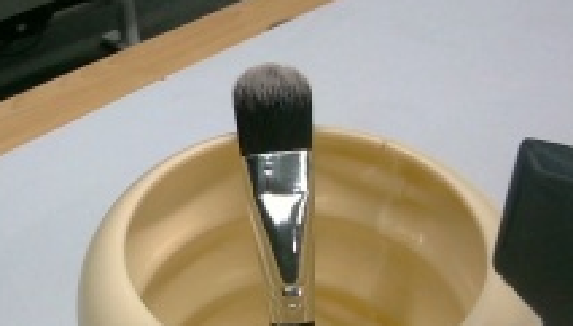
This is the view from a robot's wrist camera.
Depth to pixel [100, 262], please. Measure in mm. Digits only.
125
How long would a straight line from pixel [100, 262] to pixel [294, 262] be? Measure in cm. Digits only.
5.2
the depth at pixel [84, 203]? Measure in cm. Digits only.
29.1
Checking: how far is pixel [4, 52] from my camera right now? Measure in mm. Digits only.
2019
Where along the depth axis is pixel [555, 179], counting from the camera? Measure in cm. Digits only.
8.4
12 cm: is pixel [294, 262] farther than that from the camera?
Yes.
